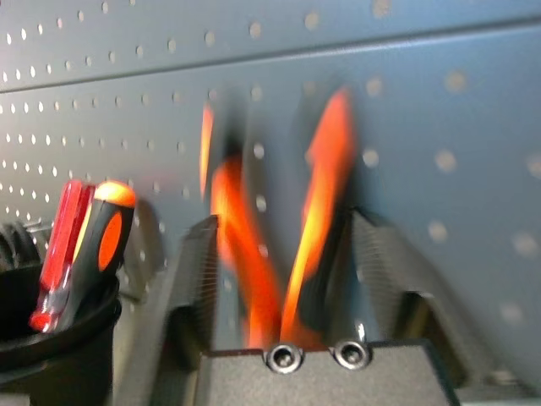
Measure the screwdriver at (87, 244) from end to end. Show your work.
Real size ~ 7.4 cm
Edge pixels: (66, 327), (103, 183)
Apparent size = sqrt((103 - 66)**2 + (327 - 183)**2) = 149 px
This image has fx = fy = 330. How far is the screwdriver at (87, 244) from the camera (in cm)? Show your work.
Depth = focal length * real size / apparent size = 330 * 7.4 / 149 = 16.4 cm
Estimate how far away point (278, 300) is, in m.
0.169
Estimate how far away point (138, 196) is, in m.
0.204
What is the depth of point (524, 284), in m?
0.107
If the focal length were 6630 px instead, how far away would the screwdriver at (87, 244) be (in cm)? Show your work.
Depth = focal length * real size / apparent size = 6630 * 7.4 / 149 = 329.3 cm
